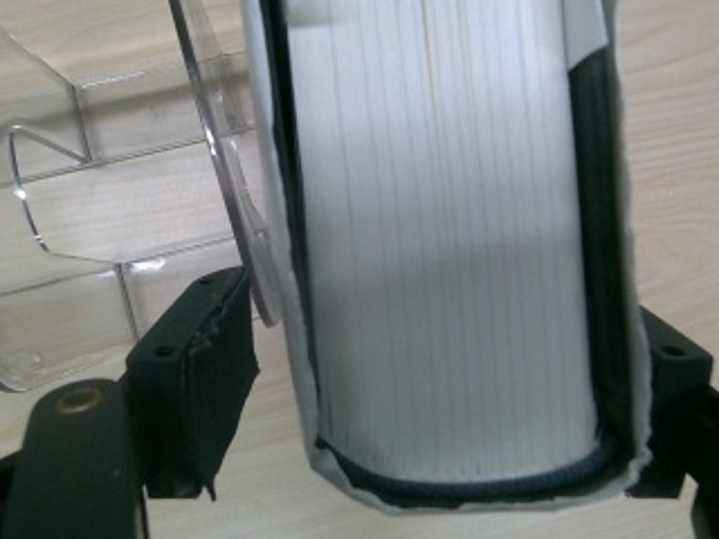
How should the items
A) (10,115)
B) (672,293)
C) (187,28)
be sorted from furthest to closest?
(672,293)
(10,115)
(187,28)

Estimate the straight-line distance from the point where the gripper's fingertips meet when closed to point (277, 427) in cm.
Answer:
17.7

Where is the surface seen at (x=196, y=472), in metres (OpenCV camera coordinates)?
(-0.024, 0.030, 0.071)

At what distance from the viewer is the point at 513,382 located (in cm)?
7.8

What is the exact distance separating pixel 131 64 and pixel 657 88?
29.9 cm

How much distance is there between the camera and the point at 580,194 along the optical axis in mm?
76

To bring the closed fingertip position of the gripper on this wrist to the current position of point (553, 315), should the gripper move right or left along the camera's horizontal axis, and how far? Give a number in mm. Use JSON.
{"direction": "right", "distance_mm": 23}

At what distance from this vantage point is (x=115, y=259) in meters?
0.252

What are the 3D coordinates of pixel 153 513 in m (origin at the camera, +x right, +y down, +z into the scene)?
(-0.109, 0.129, 0.253)

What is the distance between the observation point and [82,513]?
0.156 ft

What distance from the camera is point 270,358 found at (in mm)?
264

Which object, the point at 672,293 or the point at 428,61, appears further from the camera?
the point at 672,293

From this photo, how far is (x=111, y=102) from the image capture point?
0.826 ft

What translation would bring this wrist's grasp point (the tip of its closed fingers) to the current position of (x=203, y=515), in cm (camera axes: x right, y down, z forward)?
(-9.1, 12.4, 14.5)

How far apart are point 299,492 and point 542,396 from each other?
22.3 cm

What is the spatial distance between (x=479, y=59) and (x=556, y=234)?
2.9cm

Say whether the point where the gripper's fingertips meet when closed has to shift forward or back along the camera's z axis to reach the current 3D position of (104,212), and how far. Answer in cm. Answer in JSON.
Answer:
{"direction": "forward", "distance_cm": 13.8}

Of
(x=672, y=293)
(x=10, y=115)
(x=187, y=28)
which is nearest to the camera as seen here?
(x=187, y=28)

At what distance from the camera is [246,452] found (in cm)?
26.1

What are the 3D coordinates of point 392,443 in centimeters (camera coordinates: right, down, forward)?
(0.5, 2.8, 7.9)

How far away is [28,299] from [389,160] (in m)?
0.248

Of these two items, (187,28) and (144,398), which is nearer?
(144,398)

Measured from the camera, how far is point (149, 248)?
0.254 metres

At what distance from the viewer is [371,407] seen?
0.078 m

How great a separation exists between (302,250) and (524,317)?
0.119ft

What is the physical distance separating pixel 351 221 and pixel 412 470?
0.041 metres
